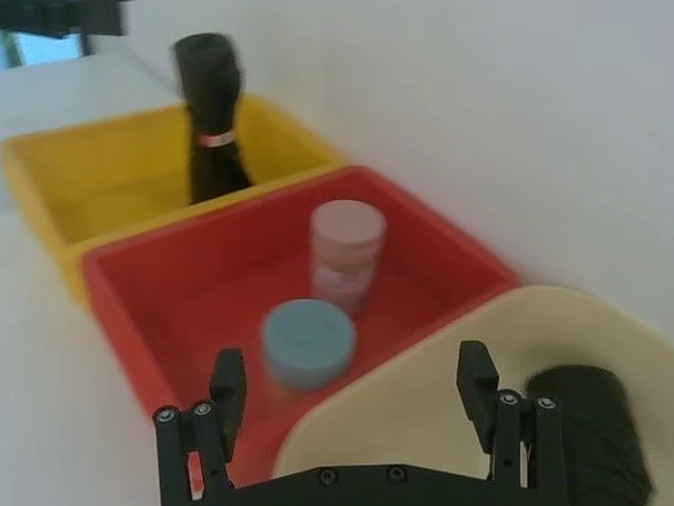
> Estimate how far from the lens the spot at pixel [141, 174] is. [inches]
Maybe 19.4 in.
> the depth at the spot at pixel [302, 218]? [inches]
Estimated at 16.3 in.
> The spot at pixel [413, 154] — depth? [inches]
Roughly 15.9 in from the viewpoint.
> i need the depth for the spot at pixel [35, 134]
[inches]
That's 16.6 in.
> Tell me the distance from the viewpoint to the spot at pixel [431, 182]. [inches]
Looks like 15.8 in.
